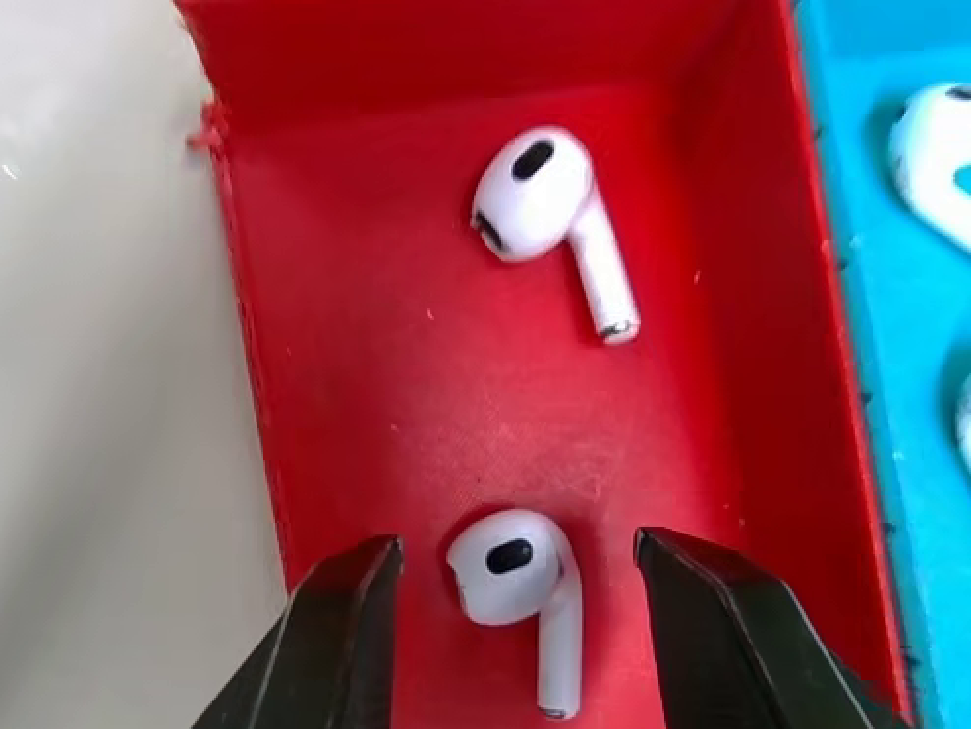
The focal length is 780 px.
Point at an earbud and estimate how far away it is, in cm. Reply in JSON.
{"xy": [537, 199], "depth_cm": 12.0}
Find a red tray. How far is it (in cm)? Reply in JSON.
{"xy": [437, 386], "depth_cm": 13.0}
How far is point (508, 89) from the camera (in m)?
0.126
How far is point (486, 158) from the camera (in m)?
0.129
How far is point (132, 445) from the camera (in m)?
0.127
